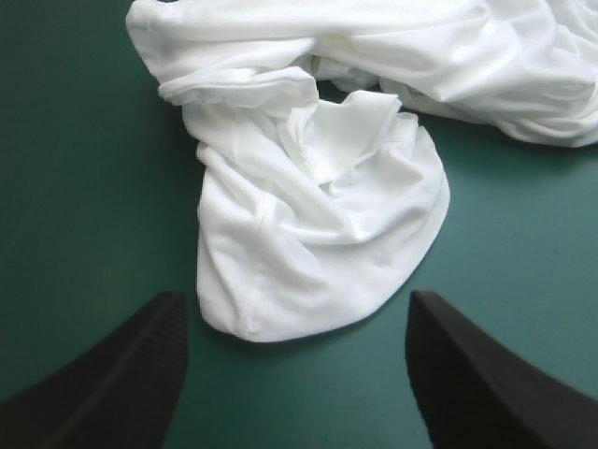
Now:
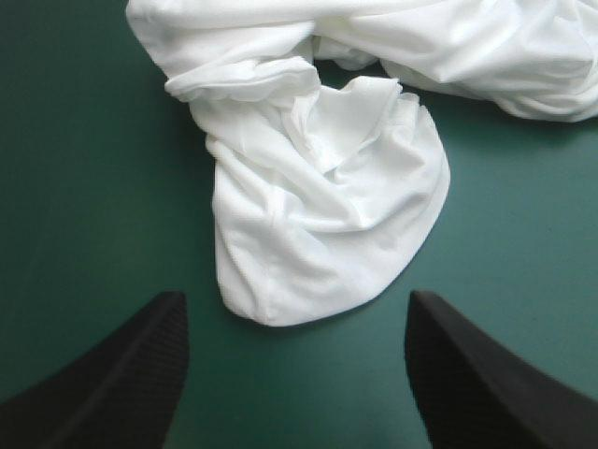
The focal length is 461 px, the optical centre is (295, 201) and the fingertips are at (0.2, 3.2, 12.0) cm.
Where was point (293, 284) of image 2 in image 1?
[280, 296]
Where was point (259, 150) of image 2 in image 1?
[251, 157]
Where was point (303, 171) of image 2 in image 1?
[296, 179]
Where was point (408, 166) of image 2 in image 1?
[407, 180]
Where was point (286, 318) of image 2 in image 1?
[270, 333]
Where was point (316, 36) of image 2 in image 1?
[315, 56]
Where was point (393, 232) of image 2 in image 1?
[390, 247]
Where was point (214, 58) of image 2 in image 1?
[211, 64]
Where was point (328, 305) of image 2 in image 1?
[317, 321]
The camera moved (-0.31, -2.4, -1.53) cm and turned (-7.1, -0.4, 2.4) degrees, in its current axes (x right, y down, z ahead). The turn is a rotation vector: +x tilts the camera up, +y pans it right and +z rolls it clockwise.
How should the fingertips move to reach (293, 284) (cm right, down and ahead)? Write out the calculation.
Match in image 1: (280, 296)
Lens distortion: small
With the camera's turn undone = (280, 296) rotated by (7.1, 0.4, -2.4) degrees = (286, 238)
Shift in y = 238 - 284 = -46 px
Pixels from centre = 238 - 201 = 37 px
Depth = (focal length * move down - pixels from centre * move ahead) / shift = (461 * (-2.4) - 37 * (-1.53)) / (-46) = (-1106.4 - (-56.61)) / (-46) = -1049.79 / (-46) = 22.8 cm
Right of the camera = (x - centre x) * depth / focal length = (293 - 295) * 22.8 / 461 = -0.1 cm
Down from the camera = (y - centre y) * depth / focal length = (284 - 201) * 22.8 / 461 = 4.1 cm
From the fingertips = (right, down, depth) - fingertips = (-0.1, 4.1, 22.8) - (0.2, 3.2, 12.0) = (-0.3, 0.9, 10.8) cm
Between the fingers? no
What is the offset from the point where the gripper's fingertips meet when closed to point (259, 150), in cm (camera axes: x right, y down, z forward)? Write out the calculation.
Match in image 1: (251, 157)
Lens distortion: small
With the camera's turn undone = (251, 157) rotated by (7.1, 0.4, -2.4) degrees = (250, 100)
Shift in y = 100 - 150 = -50 px
Pixels from centre = 100 - 201 = -101 px
Depth = (focal length * move down - pixels from centre * move ahead) / shift = (461 * (-2.4) - (-101) * (-1.53)) / (-50) = (-1106.4 - 154.53) / (-50) = -1260.93 / (-50) = 25.2 cm
Right of the camera = (x - centre x) * depth / focal length = (259 - 295) * 25.2 / 461 = -2.0 cm
Down from the camera = (y - centre y) * depth / focal length = (150 - 201) * 25.2 / 461 = -2.8 cm
From the fingertips = (right, down, depth) - fingertips = (-2.0, -2.8, 25.2) - (0.2, 3.2, 12.0) = (-2.2, -6.0, 13.2) cm
Between the fingers? no
